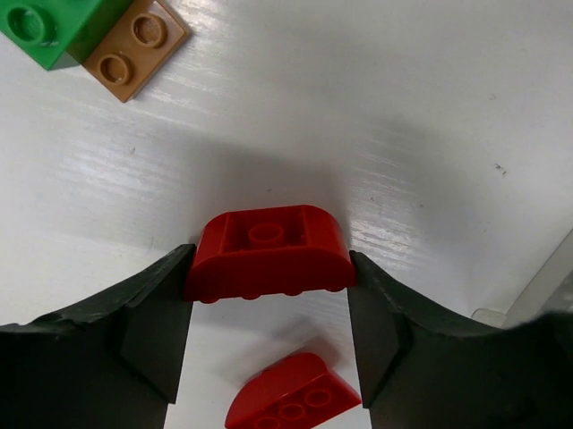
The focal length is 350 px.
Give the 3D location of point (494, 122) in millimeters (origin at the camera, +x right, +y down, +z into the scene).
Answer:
(80, -37, 134)

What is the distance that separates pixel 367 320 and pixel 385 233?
5.5cm

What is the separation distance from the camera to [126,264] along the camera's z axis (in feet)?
0.507

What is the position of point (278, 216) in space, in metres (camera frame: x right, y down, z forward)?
(-0.003, 0.000, 0.141)

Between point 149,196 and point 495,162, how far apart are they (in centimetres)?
14.0

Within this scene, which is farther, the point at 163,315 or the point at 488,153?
the point at 488,153

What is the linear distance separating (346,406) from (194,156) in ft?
0.455

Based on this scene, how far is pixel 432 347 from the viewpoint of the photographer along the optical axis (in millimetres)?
61

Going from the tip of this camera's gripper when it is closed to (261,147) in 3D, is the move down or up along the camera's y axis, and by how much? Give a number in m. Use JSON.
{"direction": "up", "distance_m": 0.043}

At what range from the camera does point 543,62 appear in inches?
4.91

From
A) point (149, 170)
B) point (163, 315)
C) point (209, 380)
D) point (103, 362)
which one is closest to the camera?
point (103, 362)

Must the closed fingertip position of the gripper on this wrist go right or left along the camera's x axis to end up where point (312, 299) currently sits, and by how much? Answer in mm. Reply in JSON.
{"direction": "right", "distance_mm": 19}

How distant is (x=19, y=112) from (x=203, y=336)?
123 millimetres

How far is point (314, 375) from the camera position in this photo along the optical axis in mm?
164

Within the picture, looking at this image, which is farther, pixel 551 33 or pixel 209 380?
pixel 209 380

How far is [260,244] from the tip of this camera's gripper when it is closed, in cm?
2.6

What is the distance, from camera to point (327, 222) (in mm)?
137

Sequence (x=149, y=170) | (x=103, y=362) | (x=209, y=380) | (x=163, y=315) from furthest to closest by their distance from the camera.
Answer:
(x=209, y=380) > (x=149, y=170) > (x=163, y=315) > (x=103, y=362)

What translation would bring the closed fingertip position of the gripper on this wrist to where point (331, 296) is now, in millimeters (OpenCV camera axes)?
(28, 21, 20)

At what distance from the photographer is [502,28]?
0.119 m

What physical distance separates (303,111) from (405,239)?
73 mm

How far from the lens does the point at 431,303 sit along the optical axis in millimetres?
87

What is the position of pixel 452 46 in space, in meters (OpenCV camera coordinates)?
(0.058, -0.059, 0.121)

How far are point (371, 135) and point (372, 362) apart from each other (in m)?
0.080

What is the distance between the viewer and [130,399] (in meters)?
0.084

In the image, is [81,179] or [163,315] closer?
[163,315]

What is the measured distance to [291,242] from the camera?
135mm
